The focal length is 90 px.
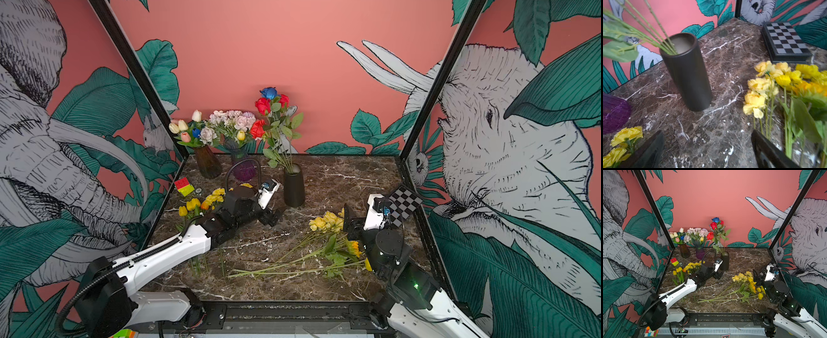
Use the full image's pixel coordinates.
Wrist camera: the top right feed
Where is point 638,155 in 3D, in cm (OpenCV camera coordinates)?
(-5.3, 4.6, 6.2)

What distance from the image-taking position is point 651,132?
0.924 ft

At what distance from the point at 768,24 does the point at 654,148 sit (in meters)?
0.64

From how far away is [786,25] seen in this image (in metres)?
0.49

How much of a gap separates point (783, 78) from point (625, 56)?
39.0 centimetres

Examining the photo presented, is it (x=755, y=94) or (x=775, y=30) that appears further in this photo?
(x=775, y=30)

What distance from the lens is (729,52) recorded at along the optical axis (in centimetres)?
46.6

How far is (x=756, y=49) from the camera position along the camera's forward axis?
0.47 m

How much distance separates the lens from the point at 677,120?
0.30m

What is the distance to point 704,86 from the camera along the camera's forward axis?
23.8cm

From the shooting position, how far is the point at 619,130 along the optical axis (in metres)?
0.28

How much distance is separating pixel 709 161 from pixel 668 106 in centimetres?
20.7

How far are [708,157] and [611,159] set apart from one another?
23.2cm

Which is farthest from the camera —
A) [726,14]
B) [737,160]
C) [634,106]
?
[726,14]

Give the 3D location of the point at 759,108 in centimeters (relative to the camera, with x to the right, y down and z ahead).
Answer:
(12.1, 6.3, 27.7)

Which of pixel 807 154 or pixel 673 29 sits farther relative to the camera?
pixel 673 29

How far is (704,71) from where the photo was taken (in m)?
0.22
